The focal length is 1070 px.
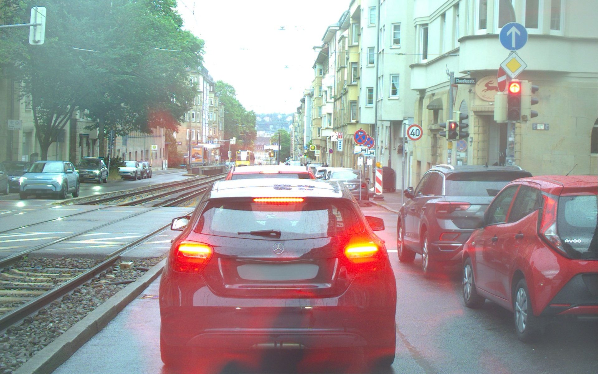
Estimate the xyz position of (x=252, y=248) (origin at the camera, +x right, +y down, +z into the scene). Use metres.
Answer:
(-0.31, 0.46, 7.56)

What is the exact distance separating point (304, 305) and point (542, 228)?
2759 mm

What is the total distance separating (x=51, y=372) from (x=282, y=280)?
180 centimetres

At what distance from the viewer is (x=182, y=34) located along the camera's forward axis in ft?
245

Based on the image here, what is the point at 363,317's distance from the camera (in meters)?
7.52

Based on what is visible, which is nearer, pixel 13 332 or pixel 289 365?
pixel 289 365

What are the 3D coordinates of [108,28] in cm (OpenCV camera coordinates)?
(-1012, -825, 5735)

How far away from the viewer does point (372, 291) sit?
7637mm

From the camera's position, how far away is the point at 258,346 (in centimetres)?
753

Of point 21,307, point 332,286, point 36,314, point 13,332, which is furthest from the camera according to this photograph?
point 21,307

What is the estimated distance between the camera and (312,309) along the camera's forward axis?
753cm

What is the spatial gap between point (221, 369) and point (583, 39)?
2858 centimetres

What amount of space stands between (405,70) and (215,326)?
50483 millimetres

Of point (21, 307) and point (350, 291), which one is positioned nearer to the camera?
point (350, 291)

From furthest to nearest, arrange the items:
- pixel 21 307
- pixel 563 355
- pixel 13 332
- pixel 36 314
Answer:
pixel 21 307 > pixel 36 314 > pixel 13 332 > pixel 563 355

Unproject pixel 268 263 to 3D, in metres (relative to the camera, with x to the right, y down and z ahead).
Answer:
(-0.21, 0.57, 7.57)

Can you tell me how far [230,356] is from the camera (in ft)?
24.7

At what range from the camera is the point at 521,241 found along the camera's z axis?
968 centimetres

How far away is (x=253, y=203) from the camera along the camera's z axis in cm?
760

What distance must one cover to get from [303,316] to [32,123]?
6309cm

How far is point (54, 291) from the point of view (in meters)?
13.7

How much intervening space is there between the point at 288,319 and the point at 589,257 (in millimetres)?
2990
